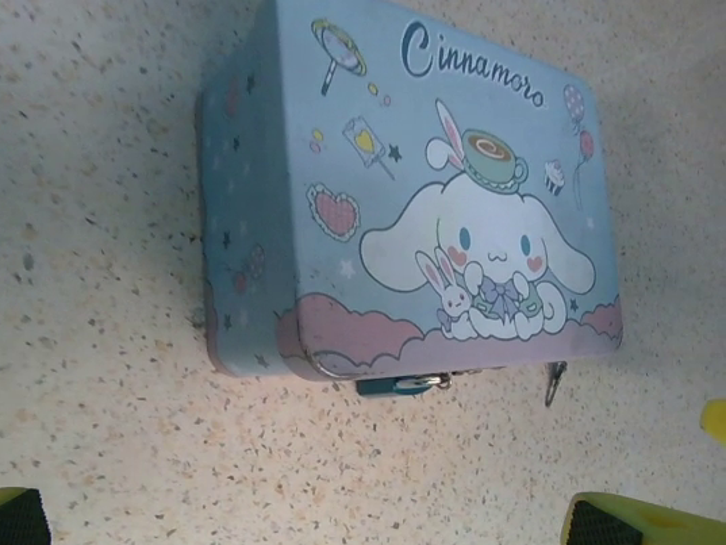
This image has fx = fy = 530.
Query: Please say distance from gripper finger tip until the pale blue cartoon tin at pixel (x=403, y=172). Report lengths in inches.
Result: Distance is 4.8 inches.
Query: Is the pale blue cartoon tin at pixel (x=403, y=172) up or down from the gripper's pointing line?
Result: Move the gripper up.
